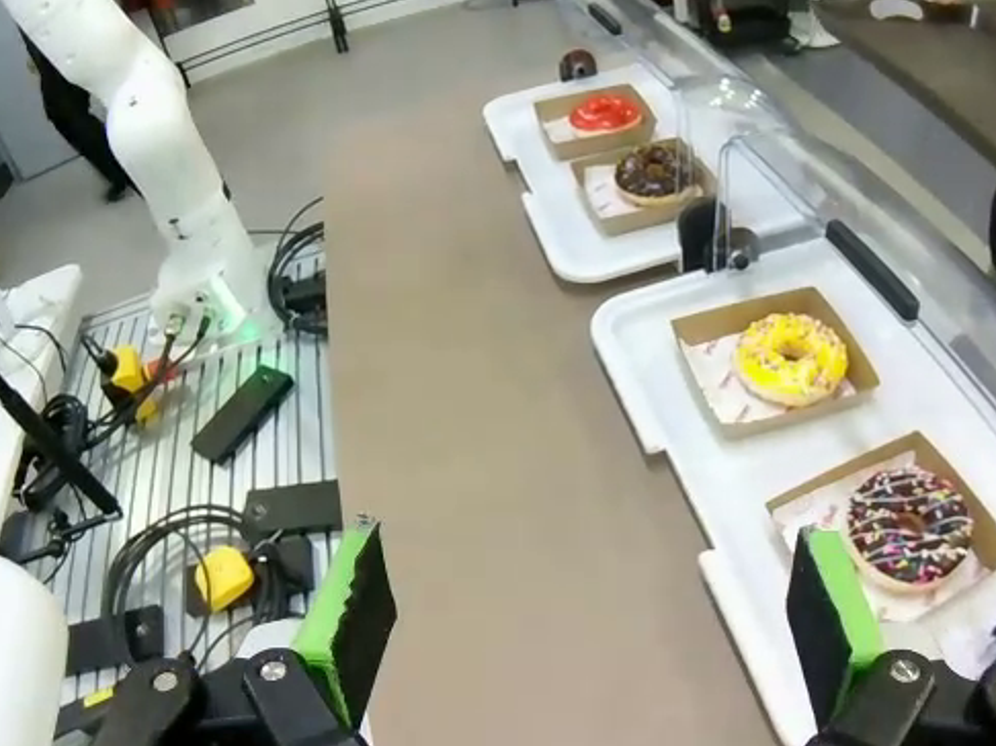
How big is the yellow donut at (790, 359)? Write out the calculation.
Real size ≈ 9.3 cm
Edge pixels: (741, 335), (839, 383)
Size in pixels = √((839 − 741)² + (383 − 335)²) = 109 px
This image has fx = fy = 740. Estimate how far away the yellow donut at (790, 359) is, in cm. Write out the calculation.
Depth = focal length × real size ÷ size in pixels = 740 × 9.3 ÷ 109 = 63.1 cm
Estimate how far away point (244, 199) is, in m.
2.768
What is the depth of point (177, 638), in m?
0.671
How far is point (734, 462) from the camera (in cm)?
56.7
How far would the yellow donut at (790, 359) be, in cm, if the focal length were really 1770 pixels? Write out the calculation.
Depth = focal length × real size ÷ size in pixels = 1770 × 9.3 ÷ 109 = 151.0 cm
